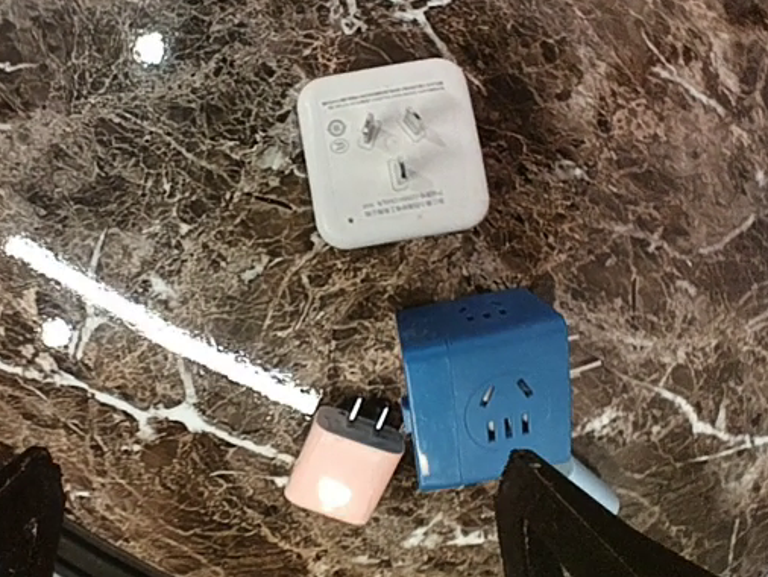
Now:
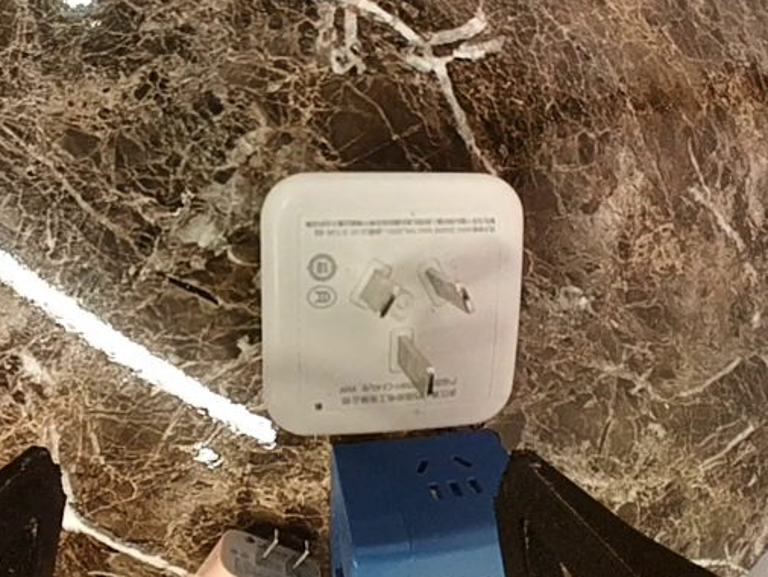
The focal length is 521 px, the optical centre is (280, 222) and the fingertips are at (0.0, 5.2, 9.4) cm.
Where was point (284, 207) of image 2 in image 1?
[308, 98]
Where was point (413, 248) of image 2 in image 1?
[392, 107]
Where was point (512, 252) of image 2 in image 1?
[460, 102]
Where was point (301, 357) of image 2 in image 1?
[333, 187]
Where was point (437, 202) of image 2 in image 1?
[403, 78]
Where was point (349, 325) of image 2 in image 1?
[360, 162]
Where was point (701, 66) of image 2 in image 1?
out of view
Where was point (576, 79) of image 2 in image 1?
[527, 2]
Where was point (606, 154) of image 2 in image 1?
[567, 52]
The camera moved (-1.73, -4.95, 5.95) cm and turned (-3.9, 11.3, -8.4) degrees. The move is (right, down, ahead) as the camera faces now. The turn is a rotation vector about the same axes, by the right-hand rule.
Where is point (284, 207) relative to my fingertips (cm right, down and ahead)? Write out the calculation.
Match in image 1: (308, 98)
Lens distortion: small
Corrected for the turn = (308, 98) rotated by (3.9, -11.3, 8.4) degrees = (226, 57)
Parallax in y = 57 - 207 = -150 px
Pixels from centre = 57 - 222 = -165 px
Depth = (focal length * move down - pixels from centre * move ahead) / parallax = (521 * (-4.95) - (-165) * 5.95) / (-150) = (-2578.95 - (-981.75)) / (-150) = -1597.2 / (-150) = 10.6 cm
Right of the camera = (x - centre x) * depth / focal length = (284 - 280) * 10.6 / 521 = 0.1 cm
Down from the camera = (y - centre y) * depth / focal length = (207 - 222) * 10.6 / 521 = -0.3 cm
Offset = (right, down, depth) - fingertips = (0.1, -0.3, 10.6) - (0.0, 5.2, 9.4) = (0.1, -5.5, 1.2) cm
Between the fingers? no
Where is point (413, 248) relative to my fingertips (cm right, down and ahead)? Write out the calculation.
Match in image 1: (392, 107)
Lens distortion: small
Corrected for the turn = (392, 107) rotated by (3.9, -11.3, 8.4) degrees = (307, 83)
Parallax in y = 83 - 248 = -165 px
Pixels from centre = 83 - 222 = -139 px
Depth = (focal length * move down - pixels from centre * move ahead) / parallax = (521 * (-4.95) - (-139) * 5.95) / (-165) = (-2578.95 - (-827.05)) / (-165) = -1751.9 / (-165) = 10.6 cm
Right of the camera = (x - centre x) * depth / focal length = (413 - 280) * 10.6 / 521 = 2.7 cm
Down from the camera = (y - centre y) * depth / focal length = (248 - 222) * 10.6 / 521 = 0.5 cm
Offset = (right, down, depth) - fingertips = (2.7, 0.5, 10.6) - (0.0, 5.2, 9.4) = (2.7, -4.7, 1.2) cm
Between the fingers? no
